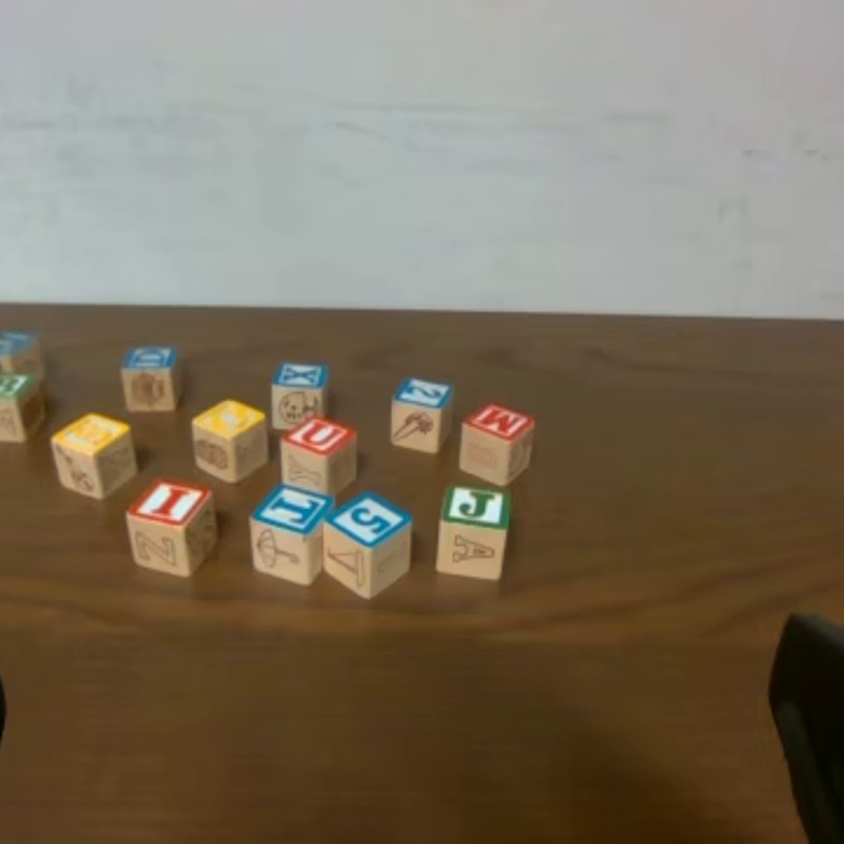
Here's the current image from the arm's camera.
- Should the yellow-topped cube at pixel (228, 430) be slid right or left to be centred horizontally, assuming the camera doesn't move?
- right
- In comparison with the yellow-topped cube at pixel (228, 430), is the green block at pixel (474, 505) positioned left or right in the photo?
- right
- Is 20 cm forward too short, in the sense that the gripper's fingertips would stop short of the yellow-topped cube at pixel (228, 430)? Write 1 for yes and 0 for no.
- 1
